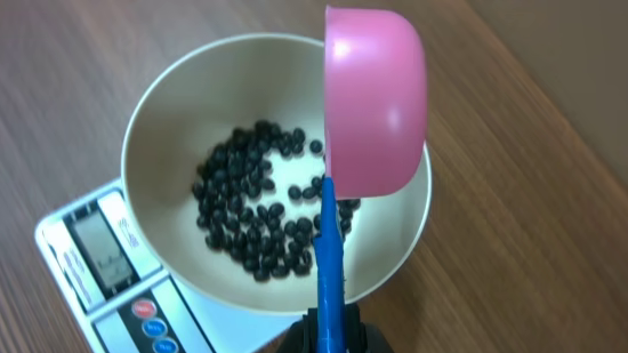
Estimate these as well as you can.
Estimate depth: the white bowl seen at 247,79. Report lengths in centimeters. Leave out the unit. 24.3
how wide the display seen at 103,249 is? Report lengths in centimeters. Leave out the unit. 1.9
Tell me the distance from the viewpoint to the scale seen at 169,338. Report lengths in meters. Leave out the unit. 0.235
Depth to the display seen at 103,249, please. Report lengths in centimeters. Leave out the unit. 24.6
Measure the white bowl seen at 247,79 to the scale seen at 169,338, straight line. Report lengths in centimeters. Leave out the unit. 17.5
